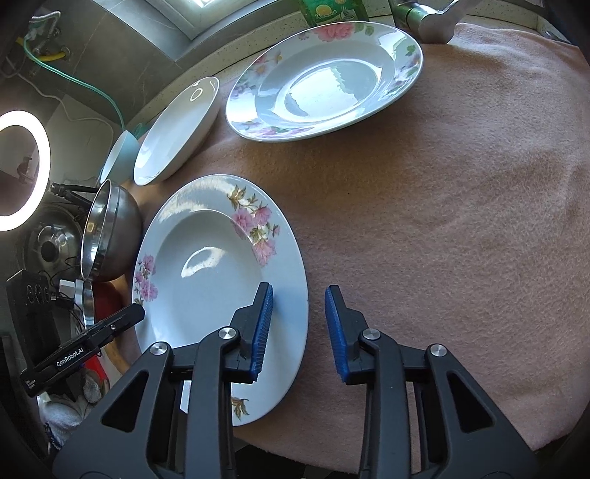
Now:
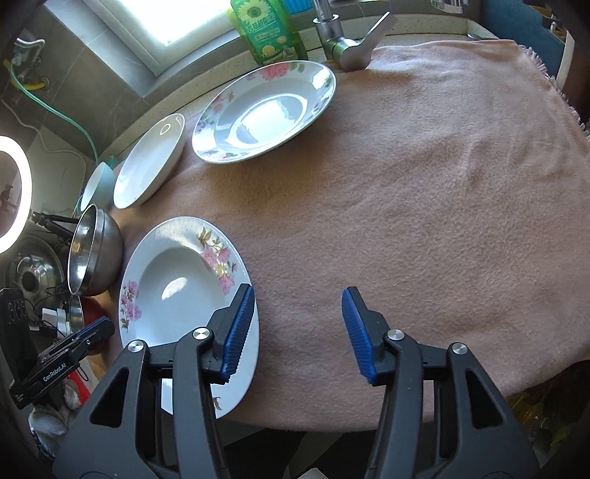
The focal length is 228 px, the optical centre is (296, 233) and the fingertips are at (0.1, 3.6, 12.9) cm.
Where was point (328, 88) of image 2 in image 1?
[412, 58]
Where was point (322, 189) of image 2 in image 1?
[402, 193]
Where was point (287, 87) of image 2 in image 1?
[351, 51]
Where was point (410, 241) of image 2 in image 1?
[502, 285]
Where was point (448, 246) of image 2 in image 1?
[536, 297]
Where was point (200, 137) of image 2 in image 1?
[236, 105]
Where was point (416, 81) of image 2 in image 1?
[506, 71]
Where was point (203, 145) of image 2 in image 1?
[240, 114]
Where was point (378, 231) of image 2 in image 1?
[469, 267]
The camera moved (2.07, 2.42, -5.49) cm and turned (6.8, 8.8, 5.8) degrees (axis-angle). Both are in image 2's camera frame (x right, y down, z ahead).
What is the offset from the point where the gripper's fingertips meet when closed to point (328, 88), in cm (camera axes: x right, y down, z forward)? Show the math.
Same point in image 1: (412, 58)
Lens distortion: too large to triangulate
Depth by eye ≈ 19.4 cm
Right of the camera ≈ 3.3 cm
Down from the camera ≈ -14.5 cm
Offset = (right, down, depth) − fingertips = (3.3, -14.5, 19.4) − (0.1, 3.6, 12.9) = (3.2, -18.1, 6.5) cm
Between the fingers? no
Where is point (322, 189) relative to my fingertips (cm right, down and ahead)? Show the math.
Same point in image 1: (402, 193)
Lens distortion: too large to triangulate
Depth by eye ≈ 19.5 cm
Right of the camera = (x − centre x) × depth ÷ focal length = (322 − 296) × 19.5 ÷ 228 = 2.2 cm
Down from the camera = (y − centre y) × depth ÷ focal length = (189 − 233) × 19.5 ÷ 228 = -3.8 cm
Offset = (right, down, depth) − fingertips = (2.2, -3.8, 19.5) − (0.1, 3.6, 12.9) = (2.1, -7.4, 6.6) cm
Between the fingers? no
